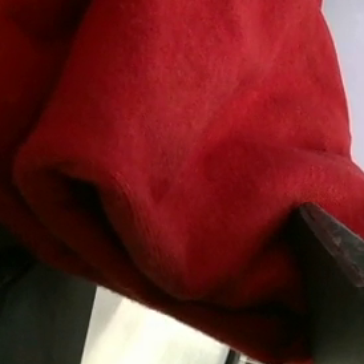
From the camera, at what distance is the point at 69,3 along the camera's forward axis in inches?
3.86

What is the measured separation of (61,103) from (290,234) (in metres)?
0.071

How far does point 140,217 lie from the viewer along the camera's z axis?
0.092 metres

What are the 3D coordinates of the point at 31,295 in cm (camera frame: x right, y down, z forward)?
(-2.9, 2.2, 10.3)

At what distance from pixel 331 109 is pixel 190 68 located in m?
0.081

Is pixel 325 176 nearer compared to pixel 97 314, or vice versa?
pixel 325 176

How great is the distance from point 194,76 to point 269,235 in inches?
1.68

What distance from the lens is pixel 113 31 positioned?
91 mm

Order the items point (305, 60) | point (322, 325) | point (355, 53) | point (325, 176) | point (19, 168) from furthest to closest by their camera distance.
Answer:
point (355, 53) → point (305, 60) → point (325, 176) → point (322, 325) → point (19, 168)

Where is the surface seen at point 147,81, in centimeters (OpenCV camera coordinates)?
(-0.6, -1.8, 9.2)

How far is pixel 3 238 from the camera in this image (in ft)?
0.366

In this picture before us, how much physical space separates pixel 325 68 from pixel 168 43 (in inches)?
3.65

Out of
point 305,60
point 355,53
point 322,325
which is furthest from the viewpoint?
point 355,53

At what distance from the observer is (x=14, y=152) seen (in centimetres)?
9.3

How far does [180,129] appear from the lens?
3.94 inches

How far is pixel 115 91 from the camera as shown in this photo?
0.088m

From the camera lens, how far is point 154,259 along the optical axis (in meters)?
0.099

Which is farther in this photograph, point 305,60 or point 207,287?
point 305,60

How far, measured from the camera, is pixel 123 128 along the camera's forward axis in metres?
0.087

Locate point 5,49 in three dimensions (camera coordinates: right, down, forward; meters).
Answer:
(-0.030, -0.023, 0.089)

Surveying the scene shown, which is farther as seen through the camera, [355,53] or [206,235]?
[355,53]

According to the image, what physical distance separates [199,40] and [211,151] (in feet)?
0.092
